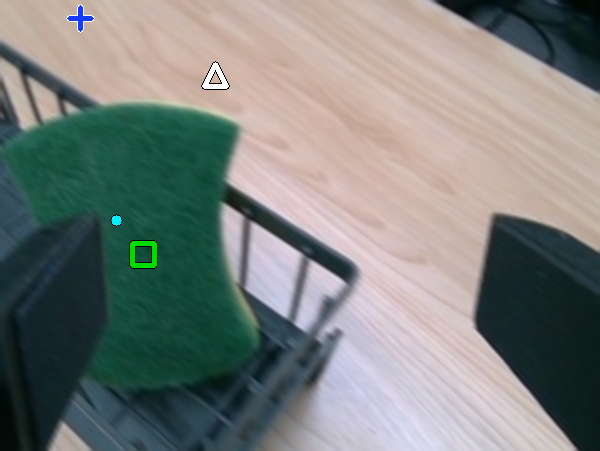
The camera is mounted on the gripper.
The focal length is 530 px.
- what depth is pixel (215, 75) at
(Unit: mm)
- 399 millimeters
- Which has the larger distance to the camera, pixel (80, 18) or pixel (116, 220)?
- pixel (80, 18)
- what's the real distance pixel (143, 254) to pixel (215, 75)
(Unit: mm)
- 259 millimeters
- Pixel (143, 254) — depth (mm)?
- 173 millimeters
